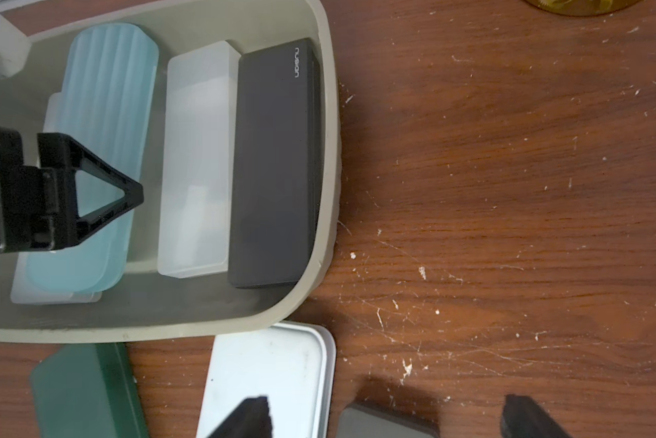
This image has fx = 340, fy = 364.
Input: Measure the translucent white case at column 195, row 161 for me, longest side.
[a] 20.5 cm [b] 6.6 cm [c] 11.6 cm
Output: [a]
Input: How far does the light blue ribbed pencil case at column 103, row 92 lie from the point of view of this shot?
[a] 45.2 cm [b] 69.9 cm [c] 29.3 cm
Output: [c]
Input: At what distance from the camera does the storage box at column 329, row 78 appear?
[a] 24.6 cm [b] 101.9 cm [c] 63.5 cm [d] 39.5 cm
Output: [a]
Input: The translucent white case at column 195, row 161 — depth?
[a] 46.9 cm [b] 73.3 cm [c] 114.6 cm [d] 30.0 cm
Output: [d]
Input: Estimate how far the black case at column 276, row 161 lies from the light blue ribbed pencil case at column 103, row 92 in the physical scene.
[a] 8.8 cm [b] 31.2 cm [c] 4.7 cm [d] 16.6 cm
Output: [d]
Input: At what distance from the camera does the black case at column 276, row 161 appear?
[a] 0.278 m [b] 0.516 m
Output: [a]
